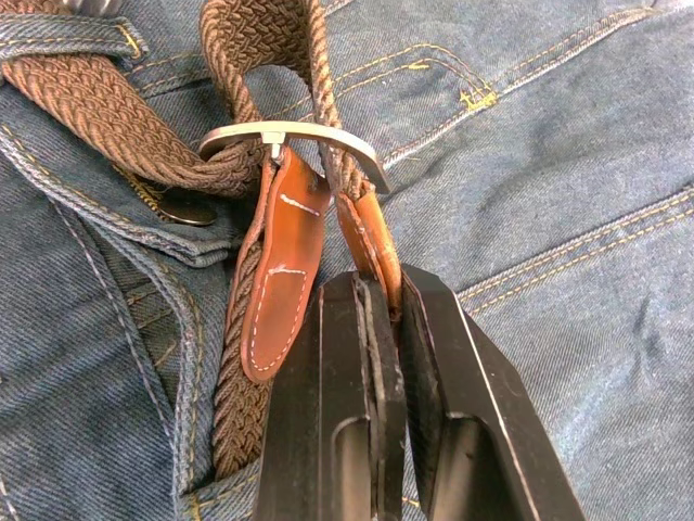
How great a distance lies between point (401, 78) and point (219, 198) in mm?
105

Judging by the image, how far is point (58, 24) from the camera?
4.69 inches

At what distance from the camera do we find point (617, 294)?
16.8 centimetres

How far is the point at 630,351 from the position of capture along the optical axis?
16.3 cm

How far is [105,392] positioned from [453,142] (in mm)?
153

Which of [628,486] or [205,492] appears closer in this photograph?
[205,492]

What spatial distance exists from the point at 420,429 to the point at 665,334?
152 millimetres

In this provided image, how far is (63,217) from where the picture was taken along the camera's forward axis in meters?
0.124

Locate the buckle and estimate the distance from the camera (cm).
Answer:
(294, 135), 9.0 cm

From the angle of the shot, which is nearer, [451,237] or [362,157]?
[362,157]

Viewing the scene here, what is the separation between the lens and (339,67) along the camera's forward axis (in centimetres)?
17.3

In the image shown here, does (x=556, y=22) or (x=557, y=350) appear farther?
(x=556, y=22)

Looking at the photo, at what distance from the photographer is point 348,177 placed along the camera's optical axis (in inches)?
3.44

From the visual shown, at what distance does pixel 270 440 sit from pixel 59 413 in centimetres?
8.3

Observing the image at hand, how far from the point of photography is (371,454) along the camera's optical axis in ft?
0.197

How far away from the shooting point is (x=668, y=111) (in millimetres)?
191

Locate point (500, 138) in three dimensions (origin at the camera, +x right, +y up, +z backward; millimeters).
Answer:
(67, 52, -184)

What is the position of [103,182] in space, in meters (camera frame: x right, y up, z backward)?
(-0.065, 0.020, -0.111)
